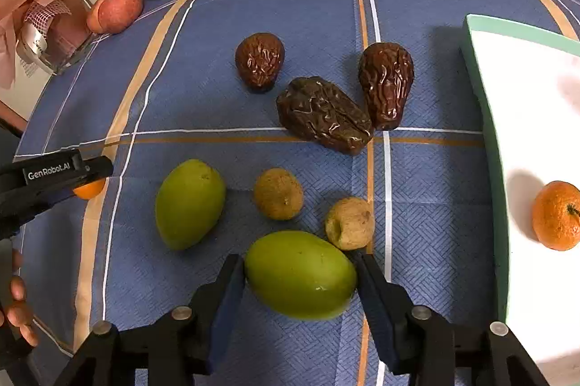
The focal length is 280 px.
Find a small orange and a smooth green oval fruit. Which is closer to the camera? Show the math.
Small orange: at (93, 188), depth ~ 18.8 cm
Smooth green oval fruit: at (300, 275), depth ~ 10.4 cm
Compare the depths: 10.4 < 18.8
Answer: smooth green oval fruit
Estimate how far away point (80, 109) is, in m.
0.263
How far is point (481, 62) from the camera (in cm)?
14.6
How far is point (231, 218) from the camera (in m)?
0.157
